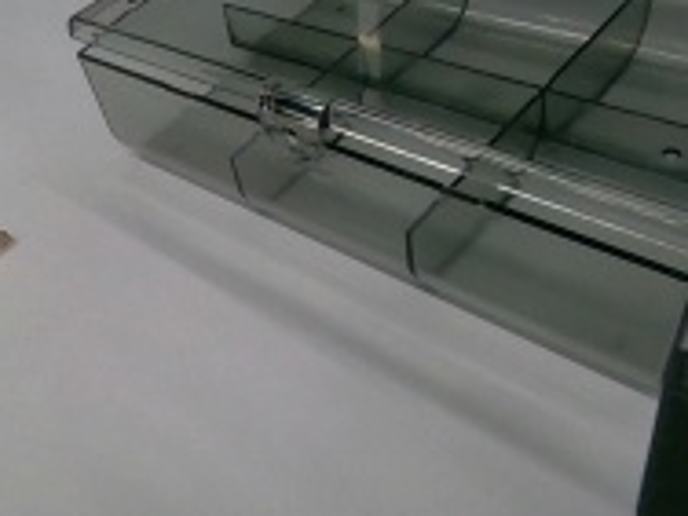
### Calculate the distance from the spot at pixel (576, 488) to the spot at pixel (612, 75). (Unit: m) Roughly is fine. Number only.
0.13

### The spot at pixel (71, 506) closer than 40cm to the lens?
Yes

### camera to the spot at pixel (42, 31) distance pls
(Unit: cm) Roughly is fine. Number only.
35

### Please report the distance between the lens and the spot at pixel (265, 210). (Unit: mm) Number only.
238

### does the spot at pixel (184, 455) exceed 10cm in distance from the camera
Yes

